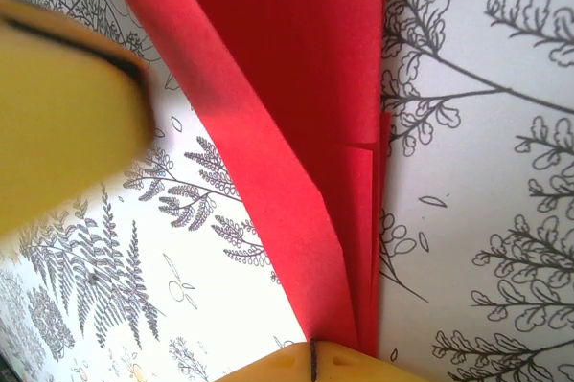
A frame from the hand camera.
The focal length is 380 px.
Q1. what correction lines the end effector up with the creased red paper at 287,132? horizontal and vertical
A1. 0.5 centimetres to the left, then 5.6 centimetres up.

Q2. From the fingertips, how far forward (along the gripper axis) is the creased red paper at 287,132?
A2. About 0.5 centimetres.

